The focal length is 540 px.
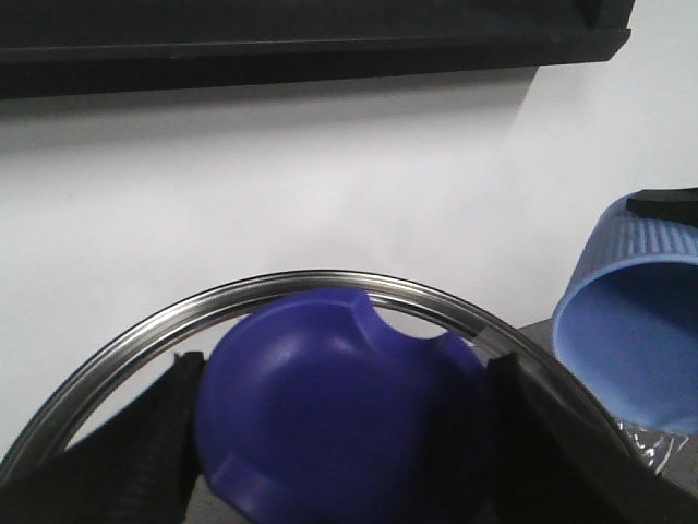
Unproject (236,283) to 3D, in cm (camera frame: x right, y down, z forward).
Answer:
(-4.2, 1.6, 20.0)

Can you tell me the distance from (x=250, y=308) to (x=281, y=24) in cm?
18.0

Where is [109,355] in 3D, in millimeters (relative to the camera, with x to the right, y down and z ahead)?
(-75, 36, 170)

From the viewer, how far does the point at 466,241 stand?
50.6 cm

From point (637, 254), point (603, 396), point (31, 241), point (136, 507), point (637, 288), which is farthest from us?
point (31, 241)

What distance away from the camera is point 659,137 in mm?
570

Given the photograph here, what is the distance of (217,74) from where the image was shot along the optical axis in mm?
292

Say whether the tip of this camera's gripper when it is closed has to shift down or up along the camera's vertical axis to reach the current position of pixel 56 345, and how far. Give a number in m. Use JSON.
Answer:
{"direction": "down", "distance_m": 0.037}

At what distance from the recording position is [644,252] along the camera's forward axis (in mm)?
215

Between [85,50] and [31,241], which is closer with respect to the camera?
[85,50]

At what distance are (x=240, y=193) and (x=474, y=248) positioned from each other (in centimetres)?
24.1

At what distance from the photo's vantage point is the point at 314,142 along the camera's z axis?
1.297 feet

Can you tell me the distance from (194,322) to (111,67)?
0.497 ft

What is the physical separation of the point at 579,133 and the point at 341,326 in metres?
0.466

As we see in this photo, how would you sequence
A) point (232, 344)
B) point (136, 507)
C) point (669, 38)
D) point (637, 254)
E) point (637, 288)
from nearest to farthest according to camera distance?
point (136, 507), point (232, 344), point (637, 254), point (637, 288), point (669, 38)

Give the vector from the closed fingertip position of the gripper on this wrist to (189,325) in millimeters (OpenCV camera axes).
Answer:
(-55, -4, 68)

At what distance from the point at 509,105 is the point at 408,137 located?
4.06 inches

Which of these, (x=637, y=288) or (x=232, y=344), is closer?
(x=232, y=344)

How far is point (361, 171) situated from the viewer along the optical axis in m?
0.425

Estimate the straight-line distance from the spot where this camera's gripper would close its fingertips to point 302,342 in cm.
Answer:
1.6

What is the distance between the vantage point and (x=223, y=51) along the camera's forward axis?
28.5cm

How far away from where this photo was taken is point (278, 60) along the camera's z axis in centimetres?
30.1

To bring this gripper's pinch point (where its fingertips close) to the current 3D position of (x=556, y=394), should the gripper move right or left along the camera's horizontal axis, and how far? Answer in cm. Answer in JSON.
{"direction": "right", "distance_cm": 6.6}

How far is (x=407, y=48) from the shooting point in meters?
0.330

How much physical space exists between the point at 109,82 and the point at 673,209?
27.4 cm

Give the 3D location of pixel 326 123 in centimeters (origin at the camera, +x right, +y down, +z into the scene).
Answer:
(-1.7, -8.5, 39.4)
